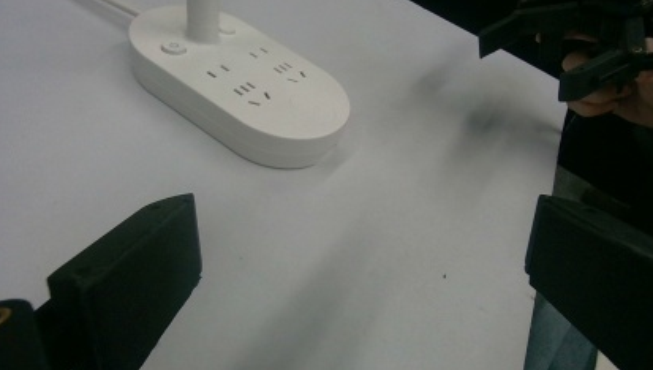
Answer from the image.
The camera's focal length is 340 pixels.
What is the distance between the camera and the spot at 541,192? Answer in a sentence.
The camera's distance to the spot at 541,192 comes out to 309 mm.
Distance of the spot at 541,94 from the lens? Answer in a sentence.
The distance from the camera to the spot at 541,94 is 443 mm.
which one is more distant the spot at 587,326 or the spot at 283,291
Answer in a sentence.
Between the spot at 587,326 and the spot at 283,291, the object deeper in the scene is the spot at 283,291.
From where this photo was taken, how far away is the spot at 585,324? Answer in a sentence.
The camera depth at the spot at 585,324 is 72 mm.
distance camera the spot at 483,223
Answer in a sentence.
Measured from the camera, the spot at 483,223 is 261 mm away.
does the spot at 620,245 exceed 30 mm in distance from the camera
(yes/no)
Yes.
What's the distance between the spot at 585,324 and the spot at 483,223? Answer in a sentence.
Measured point to point, the spot at 585,324 and the spot at 483,223 are 200 mm apart.
